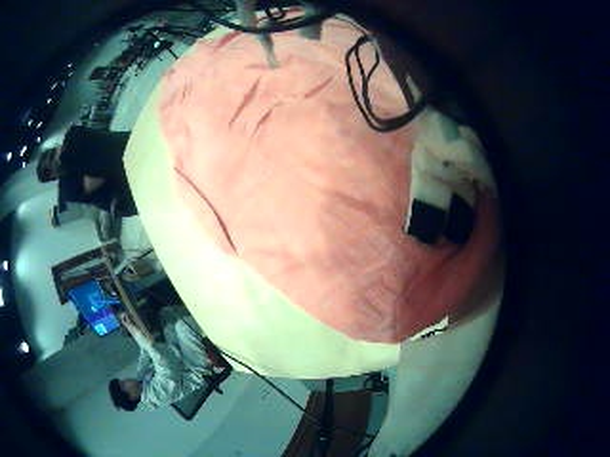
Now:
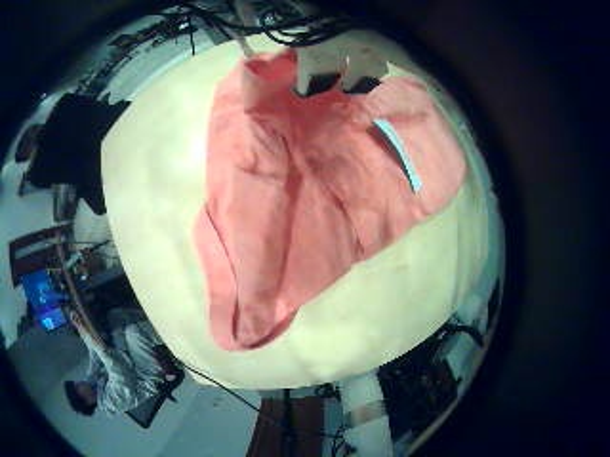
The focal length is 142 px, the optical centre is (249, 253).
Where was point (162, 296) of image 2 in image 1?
[192, 276]
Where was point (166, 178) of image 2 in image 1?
[177, 165]
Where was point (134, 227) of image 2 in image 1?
[161, 217]
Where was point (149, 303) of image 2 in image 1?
[183, 287]
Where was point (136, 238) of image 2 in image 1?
[163, 227]
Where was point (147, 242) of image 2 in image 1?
[172, 227]
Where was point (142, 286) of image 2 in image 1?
[174, 271]
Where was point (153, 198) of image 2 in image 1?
[170, 186]
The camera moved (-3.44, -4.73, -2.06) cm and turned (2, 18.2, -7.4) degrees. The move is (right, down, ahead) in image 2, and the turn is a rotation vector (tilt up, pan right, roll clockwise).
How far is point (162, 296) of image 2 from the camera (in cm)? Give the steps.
Same point in image 1: (192, 276)
Lens distortion: too large to triangulate
Estimated depth ~ 24.3 cm
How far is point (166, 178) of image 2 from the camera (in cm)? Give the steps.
Same point in image 1: (177, 165)
Lens distortion: too large to triangulate
Estimated depth ~ 18.2 cm
